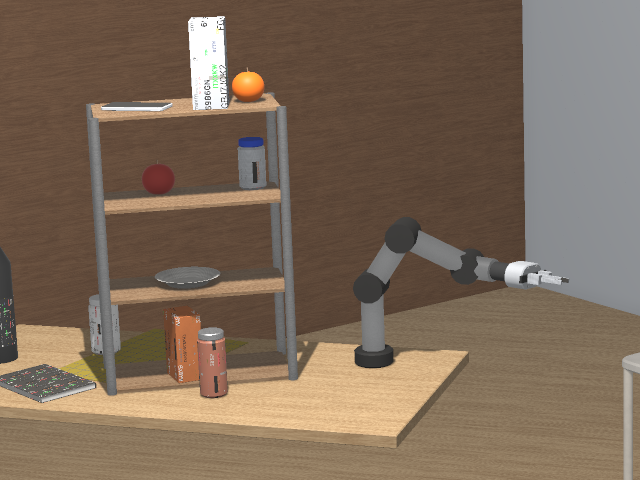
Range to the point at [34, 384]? approx. 13.4 ft
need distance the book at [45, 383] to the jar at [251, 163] approx. 2.2 ft
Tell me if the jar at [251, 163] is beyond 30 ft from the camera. no
